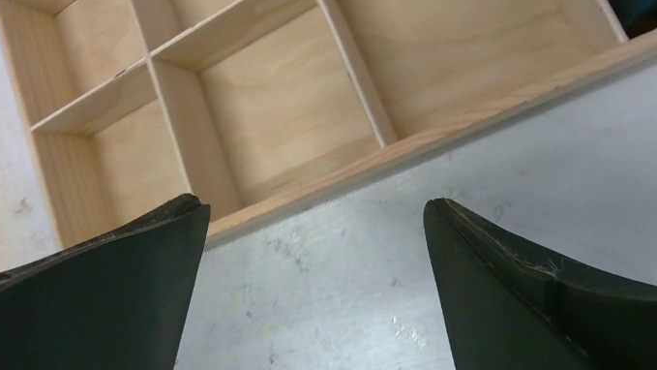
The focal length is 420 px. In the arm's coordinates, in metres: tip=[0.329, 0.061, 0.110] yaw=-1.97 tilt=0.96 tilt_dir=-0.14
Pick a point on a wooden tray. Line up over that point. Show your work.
Wooden tray: at (249, 58)
Spot straight below the gripper: (379, 190)
Offset right in the image ≈ -0.087 m
Offset up in the image ≈ 0.086 m
Image right, in the arm's axes = (cos(yaw), sin(yaw)) = (cos(-1.97), sin(-1.97)) = (-0.389, -0.921)
Image up, in the arm's axes = (-sin(yaw), cos(yaw)) = (0.921, -0.389)
Move = offset right * image right + offset up * image up = -0.087 * (-0.389, -0.921) + 0.086 * (0.921, -0.389) = (0.113, 0.047) m
Goal = tip + move = (0.329, 0.061) + (0.113, 0.047) = (0.442, 0.108) m
Length of the move = sqrt(0.113^2 + 0.047^2) = 0.122 m
Lined up to begin with (within 0.02 m)? 0.122 >= 0.02, so no
